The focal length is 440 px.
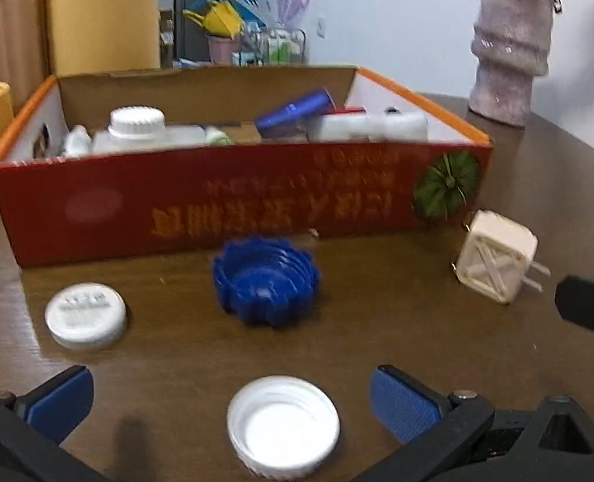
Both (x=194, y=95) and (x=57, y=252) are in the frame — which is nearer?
(x=57, y=252)

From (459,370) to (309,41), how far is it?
200.2 cm

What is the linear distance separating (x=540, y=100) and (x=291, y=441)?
0.888 m

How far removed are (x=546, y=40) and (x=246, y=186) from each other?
1.960ft

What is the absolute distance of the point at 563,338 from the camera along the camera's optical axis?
0.229 m

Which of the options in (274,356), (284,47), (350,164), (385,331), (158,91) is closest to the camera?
(274,356)

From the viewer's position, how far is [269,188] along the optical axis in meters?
0.247

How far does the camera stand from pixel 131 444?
14.8 cm

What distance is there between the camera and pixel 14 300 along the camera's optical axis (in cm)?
20.2

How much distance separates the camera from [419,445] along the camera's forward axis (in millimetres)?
76

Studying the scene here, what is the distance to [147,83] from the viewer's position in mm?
393

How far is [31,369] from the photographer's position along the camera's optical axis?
0.550 feet

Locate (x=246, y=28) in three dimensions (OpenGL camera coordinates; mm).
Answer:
(-236, 1136, -2139)

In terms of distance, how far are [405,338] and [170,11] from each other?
3.482 metres

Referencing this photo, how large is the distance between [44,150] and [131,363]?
0.220 metres

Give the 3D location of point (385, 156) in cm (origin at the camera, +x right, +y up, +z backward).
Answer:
(5.4, 5.1, -25.9)

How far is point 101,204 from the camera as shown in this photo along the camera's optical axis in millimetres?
217

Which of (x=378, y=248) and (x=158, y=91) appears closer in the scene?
(x=378, y=248)

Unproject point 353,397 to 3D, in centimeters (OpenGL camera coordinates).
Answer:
(2.6, -6.8, -18.3)

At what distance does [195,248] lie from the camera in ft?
0.837

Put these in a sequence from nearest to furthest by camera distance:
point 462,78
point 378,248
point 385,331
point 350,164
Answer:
point 385,331
point 350,164
point 378,248
point 462,78

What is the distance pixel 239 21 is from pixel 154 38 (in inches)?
85.13

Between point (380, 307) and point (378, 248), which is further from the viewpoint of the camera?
point (378, 248)
